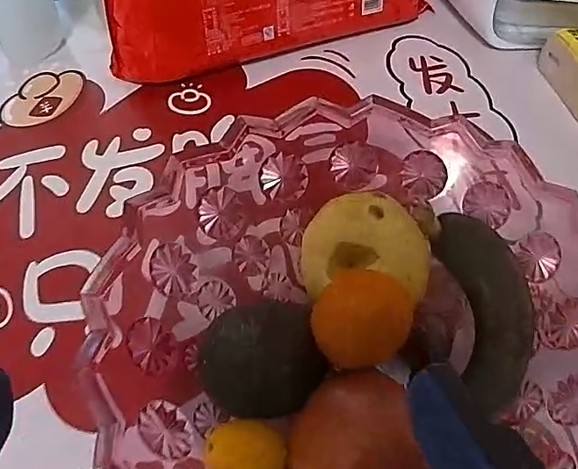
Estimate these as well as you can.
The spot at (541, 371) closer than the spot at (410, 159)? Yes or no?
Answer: yes
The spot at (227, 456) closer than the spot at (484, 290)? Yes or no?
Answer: yes
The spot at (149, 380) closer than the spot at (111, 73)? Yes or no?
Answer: yes
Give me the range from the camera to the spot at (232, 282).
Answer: around 29.5 centimeters
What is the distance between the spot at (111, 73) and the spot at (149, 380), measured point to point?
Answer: around 28.5 centimeters
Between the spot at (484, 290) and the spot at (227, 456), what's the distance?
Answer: around 15.5 centimeters
